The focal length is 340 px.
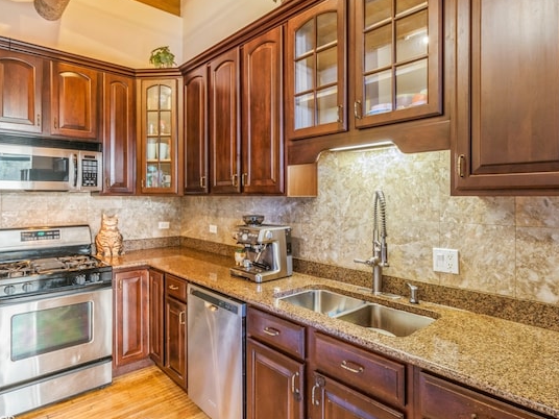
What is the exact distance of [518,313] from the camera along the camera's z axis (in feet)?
5.02

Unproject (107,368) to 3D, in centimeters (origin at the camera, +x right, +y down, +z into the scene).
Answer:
(-131, 121, 257)

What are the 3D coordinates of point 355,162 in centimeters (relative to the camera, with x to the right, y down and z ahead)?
(45, -29, 210)

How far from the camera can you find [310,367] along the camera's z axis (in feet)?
5.26

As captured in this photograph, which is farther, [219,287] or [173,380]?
[173,380]

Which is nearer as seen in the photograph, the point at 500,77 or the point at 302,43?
the point at 500,77

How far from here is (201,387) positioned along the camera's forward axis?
88.3 inches

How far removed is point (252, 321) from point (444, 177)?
123 cm

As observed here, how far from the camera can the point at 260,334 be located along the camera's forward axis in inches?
72.6

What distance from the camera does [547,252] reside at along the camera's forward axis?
1.46 metres

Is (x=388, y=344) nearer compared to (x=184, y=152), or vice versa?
(x=388, y=344)

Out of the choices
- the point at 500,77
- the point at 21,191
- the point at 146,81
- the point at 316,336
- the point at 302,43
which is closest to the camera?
the point at 500,77

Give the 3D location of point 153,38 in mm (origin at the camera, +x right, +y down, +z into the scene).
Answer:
(-1323, -1802, 3547)

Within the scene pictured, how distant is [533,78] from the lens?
1.19 metres

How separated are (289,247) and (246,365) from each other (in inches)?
30.2

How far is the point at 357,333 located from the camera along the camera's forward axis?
1.42m

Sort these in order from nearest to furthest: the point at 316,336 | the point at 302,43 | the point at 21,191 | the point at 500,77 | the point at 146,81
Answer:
the point at 500,77
the point at 316,336
the point at 302,43
the point at 21,191
the point at 146,81

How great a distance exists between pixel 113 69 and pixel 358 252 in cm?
250

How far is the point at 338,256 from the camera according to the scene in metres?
2.21

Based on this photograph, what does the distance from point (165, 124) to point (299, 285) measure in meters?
1.96

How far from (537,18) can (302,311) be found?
4.69 feet

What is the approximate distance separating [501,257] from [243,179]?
1547mm

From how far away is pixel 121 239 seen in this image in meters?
3.14
